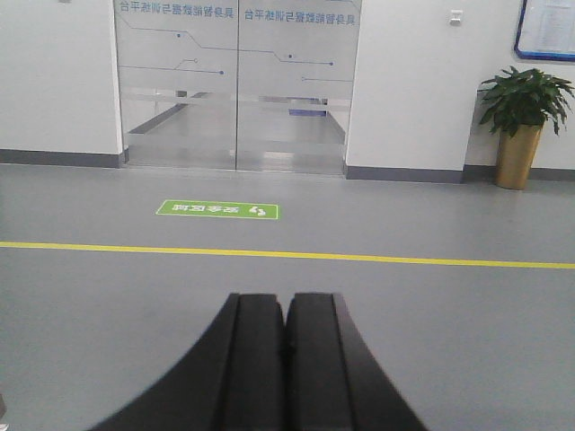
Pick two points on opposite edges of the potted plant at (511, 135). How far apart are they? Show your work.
Actual size ≈ 88.8 cm
Edges: (495, 178), (536, 69)
Size in pixels = sqrt((536 - 495)^2 + (178 - 69)^2) = 116 px
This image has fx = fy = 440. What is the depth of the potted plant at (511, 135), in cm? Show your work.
Distance from the camera = focal length * actual size / size in pixels = 440 * 88.8 / 116 = 336.8 cm
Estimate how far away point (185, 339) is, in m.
1.538
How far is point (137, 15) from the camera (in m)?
3.284
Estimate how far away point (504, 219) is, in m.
2.863
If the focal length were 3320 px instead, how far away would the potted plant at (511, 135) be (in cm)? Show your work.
Distance from the camera = focal length * actual size / size in pixels = 3320 * 88.8 / 116 = 2541.5 cm
